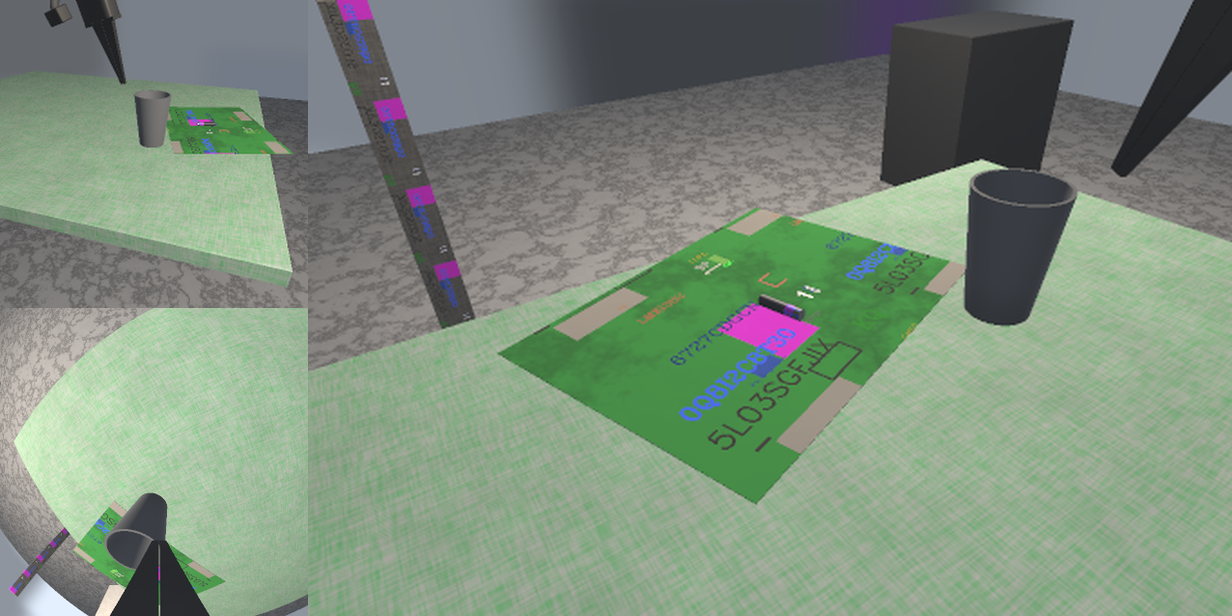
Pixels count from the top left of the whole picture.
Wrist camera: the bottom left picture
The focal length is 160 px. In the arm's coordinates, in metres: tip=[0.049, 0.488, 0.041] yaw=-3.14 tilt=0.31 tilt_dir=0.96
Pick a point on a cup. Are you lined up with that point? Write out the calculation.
Cup: at (142, 523)
Where the gripper would land: (173, 483)
Offset right in the picture ≈ -0.027 m
Offset up in the picture ≈ -0.012 m
Picture right, in the arm's axes = (cos(yaw), sin(yaw)) = (cos(-3.14), sin(-3.14)) = (-1.000, -0.002)
Picture up, in the arm's axes = (-sin(yaw), cos(yaw)) = (0.002, -1.000)
Move = offset right × picture right + offset up × picture up = -0.027 × (-1.000, -0.002) + (-0.012) × (0.002, -1.000) = (0.027, 0.012) m
New position = tip + move = (0.049, 0.488) + (0.027, 0.012) = (0.076, 0.500) m
Length of the move = √(0.027² + 0.012²) = 0.030 m
Lined up (within 0.02 m)? 0.030 ≥ 0.02, so no
